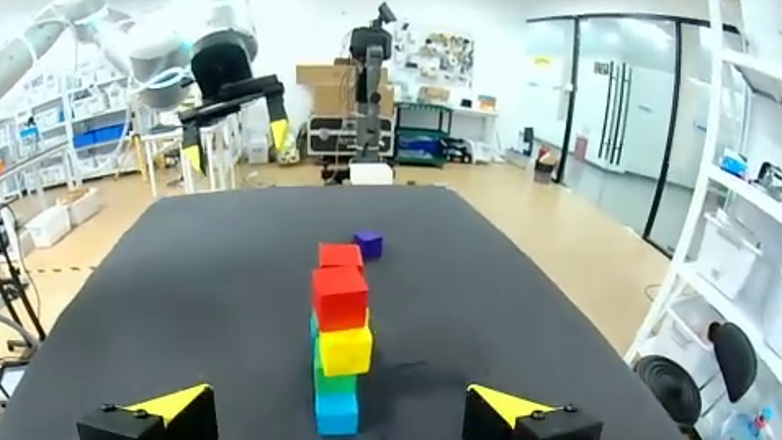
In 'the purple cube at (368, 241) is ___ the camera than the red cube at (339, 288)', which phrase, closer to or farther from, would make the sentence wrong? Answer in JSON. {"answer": "closer to"}
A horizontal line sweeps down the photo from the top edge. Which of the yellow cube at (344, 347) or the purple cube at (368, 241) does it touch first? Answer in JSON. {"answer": "the purple cube"}
